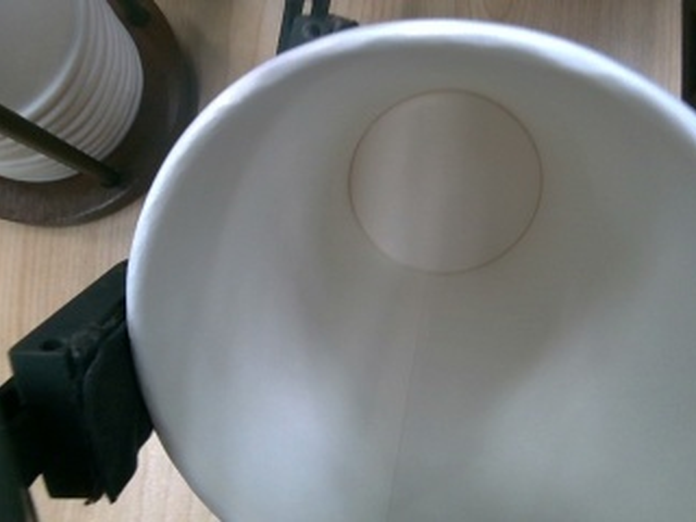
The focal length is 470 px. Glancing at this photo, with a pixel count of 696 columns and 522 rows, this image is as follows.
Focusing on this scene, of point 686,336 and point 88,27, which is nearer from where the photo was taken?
point 686,336

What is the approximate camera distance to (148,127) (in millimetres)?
181

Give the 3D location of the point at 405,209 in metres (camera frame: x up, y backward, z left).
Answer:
(0.015, -0.140, -0.017)

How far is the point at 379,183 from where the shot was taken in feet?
0.449

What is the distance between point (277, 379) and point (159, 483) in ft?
0.407

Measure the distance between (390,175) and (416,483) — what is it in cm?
8.1

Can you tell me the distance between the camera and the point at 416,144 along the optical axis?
0.129 m

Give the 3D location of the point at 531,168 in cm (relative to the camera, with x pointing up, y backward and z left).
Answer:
(2.5, -12.6, -4.9)

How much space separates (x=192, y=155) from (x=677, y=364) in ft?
0.262

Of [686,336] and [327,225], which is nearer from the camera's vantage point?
[686,336]

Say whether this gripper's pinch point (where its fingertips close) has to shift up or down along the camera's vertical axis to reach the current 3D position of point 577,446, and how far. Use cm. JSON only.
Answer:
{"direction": "down", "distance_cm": 2.6}

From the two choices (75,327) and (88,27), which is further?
(88,27)

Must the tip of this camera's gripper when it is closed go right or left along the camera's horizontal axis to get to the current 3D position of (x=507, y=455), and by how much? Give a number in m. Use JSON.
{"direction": "right", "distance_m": 0.020}

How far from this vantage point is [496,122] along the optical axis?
0.121 m

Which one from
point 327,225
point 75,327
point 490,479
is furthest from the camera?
point 327,225

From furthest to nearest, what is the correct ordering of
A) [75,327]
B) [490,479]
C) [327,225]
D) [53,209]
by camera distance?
[53,209]
[327,225]
[490,479]
[75,327]

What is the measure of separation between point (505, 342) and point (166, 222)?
78 mm

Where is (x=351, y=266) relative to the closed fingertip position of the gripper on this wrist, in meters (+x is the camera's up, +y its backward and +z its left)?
(0.006, -0.016, 0.010)

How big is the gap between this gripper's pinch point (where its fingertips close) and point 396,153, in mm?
41

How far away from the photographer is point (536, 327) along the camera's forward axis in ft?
0.338

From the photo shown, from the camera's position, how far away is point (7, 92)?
0.126 metres

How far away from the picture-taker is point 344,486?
8.7 centimetres

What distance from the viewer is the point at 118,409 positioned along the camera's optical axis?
7.0 cm

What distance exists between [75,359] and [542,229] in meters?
0.107

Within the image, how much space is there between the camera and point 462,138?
0.413 ft

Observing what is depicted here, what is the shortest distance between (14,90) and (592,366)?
15.6 centimetres

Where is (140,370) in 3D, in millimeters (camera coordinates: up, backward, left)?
(-17, -73, 32)
